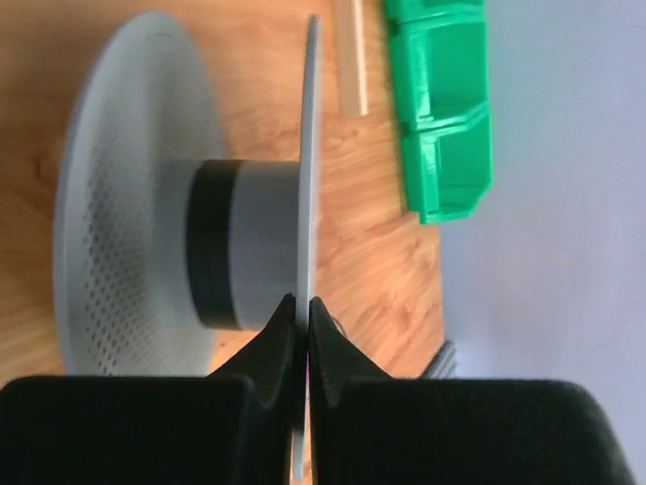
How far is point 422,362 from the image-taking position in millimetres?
687

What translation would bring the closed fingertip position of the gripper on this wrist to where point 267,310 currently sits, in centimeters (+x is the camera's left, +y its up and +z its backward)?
(1.8, -1.1, -5.2)

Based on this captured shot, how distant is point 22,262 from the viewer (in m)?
0.199

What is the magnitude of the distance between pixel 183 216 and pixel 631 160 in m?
0.662

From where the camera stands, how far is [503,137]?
699mm

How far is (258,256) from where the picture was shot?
7.63 inches

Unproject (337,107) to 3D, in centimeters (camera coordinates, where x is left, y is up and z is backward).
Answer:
(-1.4, 13.5, -43.7)

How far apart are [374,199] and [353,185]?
5.3 cm

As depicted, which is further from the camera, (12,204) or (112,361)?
(12,204)

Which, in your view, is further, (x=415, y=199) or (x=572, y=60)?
(x=572, y=60)

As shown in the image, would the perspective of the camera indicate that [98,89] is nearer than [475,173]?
Yes

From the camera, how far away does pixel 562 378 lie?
29.68 inches

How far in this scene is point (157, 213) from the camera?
193mm

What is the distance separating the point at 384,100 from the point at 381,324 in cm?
27.3

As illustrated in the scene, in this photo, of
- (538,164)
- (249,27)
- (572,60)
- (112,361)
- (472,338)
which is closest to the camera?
(112,361)

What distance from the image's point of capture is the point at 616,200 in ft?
2.125

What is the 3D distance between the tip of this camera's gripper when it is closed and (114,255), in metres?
0.074

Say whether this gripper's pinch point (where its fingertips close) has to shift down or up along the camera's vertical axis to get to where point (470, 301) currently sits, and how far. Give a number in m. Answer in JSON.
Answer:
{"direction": "down", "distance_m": 0.087}

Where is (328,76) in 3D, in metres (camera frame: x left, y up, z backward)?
(-0.005, 0.159, -0.420)

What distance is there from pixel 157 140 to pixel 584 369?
78.2cm

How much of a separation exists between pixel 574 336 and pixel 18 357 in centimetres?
77.4

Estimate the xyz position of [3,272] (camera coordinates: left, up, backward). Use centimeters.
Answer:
(14.7, -1.4, -19.2)

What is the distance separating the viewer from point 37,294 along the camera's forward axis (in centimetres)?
20.4

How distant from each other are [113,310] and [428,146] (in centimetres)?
46.0

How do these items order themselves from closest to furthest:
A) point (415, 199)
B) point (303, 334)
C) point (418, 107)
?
point (303, 334)
point (418, 107)
point (415, 199)

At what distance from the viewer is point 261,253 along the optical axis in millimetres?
193

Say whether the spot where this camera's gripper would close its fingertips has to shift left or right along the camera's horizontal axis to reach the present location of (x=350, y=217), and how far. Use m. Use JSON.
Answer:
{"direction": "right", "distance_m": 0.036}
